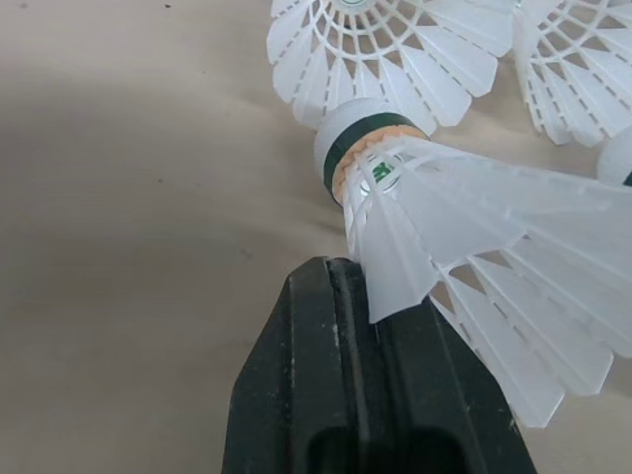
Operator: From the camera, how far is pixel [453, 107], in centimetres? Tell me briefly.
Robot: The depth of pixel [453, 107] is 15.7 cm.
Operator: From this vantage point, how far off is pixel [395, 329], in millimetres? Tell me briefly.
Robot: The camera is separated from pixel [395, 329] by 66 mm.
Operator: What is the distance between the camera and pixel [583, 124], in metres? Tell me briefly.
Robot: The distance between the lens and pixel [583, 124] is 0.166 m.
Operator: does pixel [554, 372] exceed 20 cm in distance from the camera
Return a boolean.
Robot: False
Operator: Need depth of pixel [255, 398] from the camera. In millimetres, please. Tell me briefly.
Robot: Measured from the camera, pixel [255, 398] is 62 mm away.
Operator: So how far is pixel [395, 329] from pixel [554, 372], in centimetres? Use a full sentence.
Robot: The actual distance between pixel [395, 329] and pixel [554, 372] is close to 5.6 cm.
